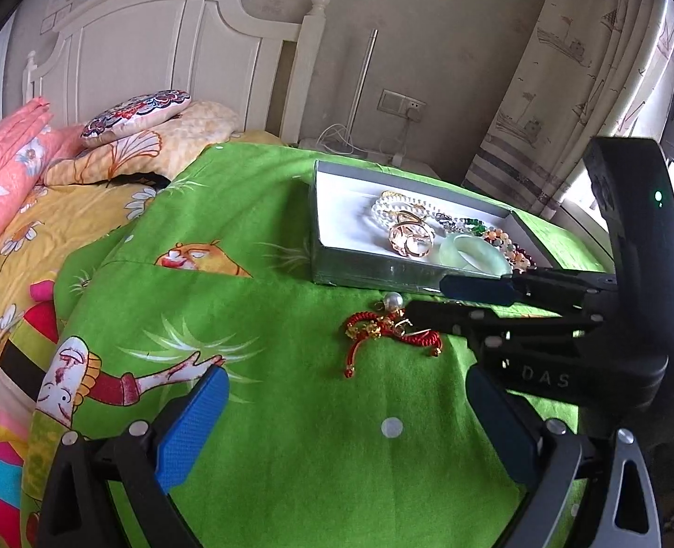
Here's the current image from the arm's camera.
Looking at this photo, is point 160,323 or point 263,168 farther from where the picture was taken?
point 263,168
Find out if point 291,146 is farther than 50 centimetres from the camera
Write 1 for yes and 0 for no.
1
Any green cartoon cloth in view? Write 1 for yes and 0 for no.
1
